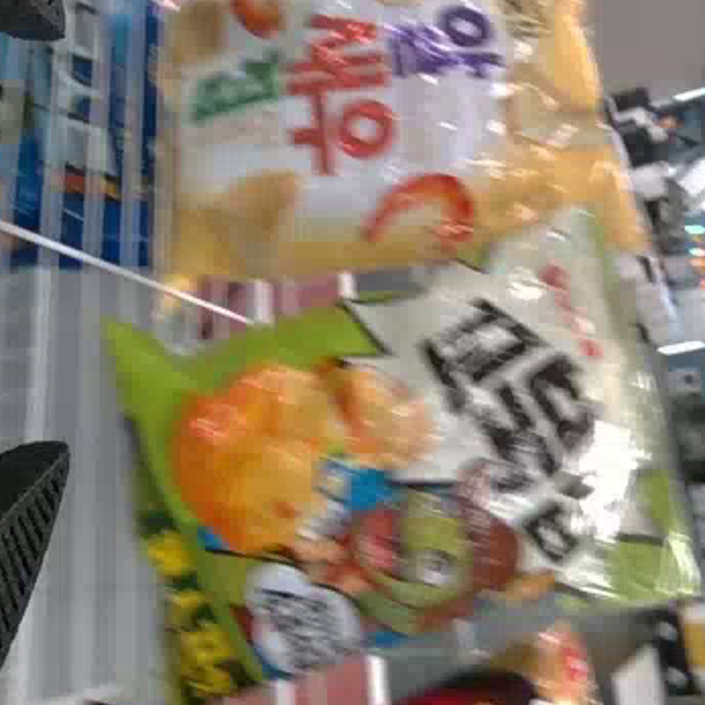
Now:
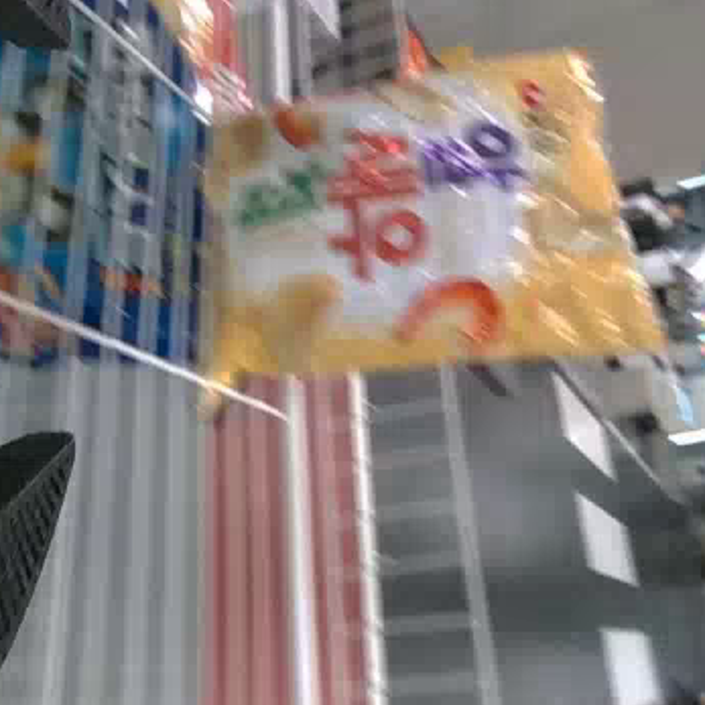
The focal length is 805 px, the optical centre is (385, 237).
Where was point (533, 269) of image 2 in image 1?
[508, 162]
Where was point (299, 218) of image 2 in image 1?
[259, 110]
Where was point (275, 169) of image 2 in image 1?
[232, 58]
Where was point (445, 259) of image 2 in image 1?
[415, 152]
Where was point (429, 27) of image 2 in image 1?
out of view
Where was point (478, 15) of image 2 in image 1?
out of view
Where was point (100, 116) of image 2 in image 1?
hidden
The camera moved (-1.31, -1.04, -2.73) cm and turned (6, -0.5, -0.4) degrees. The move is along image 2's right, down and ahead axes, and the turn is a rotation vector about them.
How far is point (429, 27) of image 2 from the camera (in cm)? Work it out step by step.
In image 1: out of view, so can't triangulate
Depth by eye: about 203.2 cm
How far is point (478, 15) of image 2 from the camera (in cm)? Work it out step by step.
In image 1: out of view, so can't triangulate
Depth by eye: about 198.3 cm
